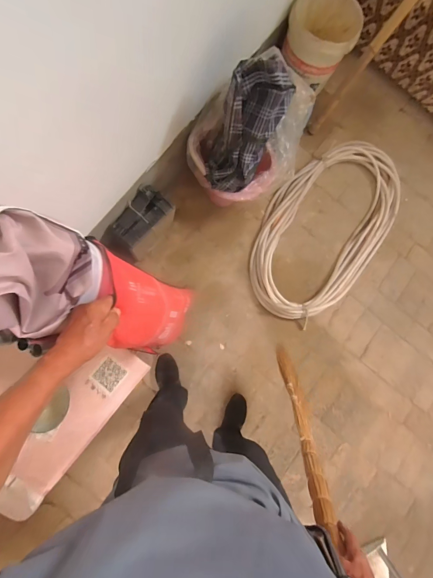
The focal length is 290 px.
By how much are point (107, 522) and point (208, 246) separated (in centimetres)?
122.9

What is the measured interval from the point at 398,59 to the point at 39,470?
2.396m

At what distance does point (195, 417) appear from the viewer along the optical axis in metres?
1.325

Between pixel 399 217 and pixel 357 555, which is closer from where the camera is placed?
pixel 357 555

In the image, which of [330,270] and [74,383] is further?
[330,270]

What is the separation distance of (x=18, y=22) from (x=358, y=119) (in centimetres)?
165.1

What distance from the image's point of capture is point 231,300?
1.428 m

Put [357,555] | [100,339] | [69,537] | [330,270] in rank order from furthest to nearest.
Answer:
[330,270], [357,555], [100,339], [69,537]

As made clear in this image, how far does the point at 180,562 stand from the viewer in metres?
0.247

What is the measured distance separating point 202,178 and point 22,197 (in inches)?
25.67

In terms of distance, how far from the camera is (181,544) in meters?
0.263

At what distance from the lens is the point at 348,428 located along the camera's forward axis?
1424mm

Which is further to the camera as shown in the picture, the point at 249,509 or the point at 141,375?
the point at 141,375

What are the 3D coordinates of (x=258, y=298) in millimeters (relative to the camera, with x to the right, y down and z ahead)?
(206, 45, 1414)

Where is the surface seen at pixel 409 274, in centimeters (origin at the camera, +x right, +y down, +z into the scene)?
(103.2, -7.9, 155.3)

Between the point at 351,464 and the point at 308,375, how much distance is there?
0.465 meters

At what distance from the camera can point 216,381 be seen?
4.472 feet

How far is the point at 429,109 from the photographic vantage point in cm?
160.3

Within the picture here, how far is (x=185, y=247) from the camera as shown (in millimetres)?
1401

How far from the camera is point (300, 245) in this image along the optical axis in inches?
58.22

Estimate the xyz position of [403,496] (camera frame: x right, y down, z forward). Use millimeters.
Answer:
(912, 1011, 1407)

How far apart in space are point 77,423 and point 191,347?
21.60 inches

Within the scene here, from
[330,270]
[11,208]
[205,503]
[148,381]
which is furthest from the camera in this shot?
[330,270]
